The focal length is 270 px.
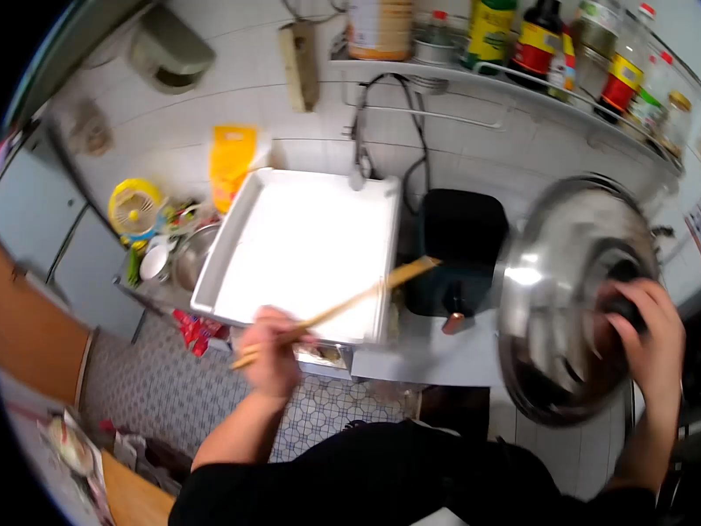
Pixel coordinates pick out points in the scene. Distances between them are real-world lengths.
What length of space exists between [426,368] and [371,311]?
0.322m

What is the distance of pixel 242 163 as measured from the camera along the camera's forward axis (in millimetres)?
632

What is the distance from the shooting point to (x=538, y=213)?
23.1 cm

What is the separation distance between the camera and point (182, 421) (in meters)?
1.253

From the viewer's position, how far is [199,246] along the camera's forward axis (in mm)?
756

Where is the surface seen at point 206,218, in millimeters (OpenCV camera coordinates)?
(-454, -134, 751)

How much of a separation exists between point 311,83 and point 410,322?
614mm

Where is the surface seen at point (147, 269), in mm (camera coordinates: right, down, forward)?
(-714, 23, 744)

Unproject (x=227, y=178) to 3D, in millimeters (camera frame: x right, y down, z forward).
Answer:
(-353, -232, 682)

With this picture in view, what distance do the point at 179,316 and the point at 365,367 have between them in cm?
99.2

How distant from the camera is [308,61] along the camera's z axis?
40.3 cm

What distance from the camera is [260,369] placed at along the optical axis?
255 mm

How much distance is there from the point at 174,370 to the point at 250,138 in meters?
1.640

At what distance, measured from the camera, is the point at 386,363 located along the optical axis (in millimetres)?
651

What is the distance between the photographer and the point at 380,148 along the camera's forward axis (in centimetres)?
61.6

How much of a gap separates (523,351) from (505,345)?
1.18 inches

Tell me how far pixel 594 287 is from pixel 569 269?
0.124 ft

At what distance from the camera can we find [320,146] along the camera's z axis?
25.01 inches
